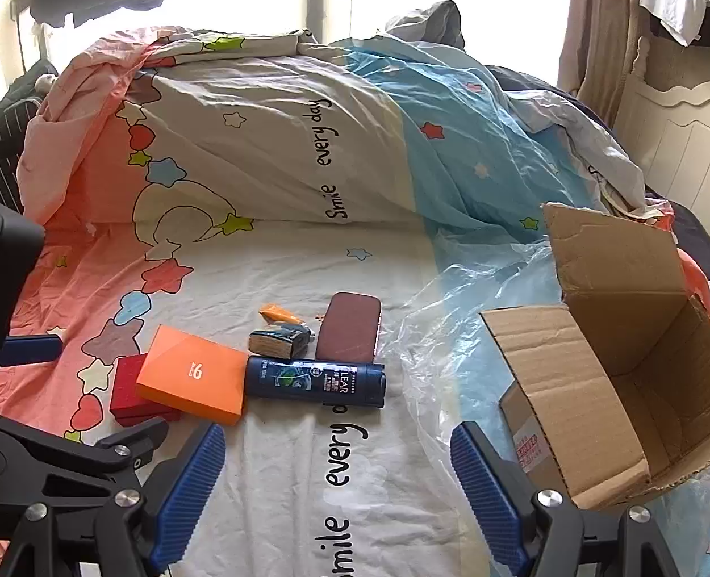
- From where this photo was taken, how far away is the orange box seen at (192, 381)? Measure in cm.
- About 28.0 centimeters.
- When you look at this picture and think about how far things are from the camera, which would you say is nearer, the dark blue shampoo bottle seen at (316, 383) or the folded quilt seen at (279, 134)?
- The dark blue shampoo bottle.
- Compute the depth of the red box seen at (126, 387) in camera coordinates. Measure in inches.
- About 11.0 inches.
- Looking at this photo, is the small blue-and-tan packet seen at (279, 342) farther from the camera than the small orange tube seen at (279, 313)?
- No.
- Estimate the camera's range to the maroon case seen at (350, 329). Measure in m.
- About 0.385 meters.
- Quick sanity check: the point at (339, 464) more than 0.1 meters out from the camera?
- Yes.
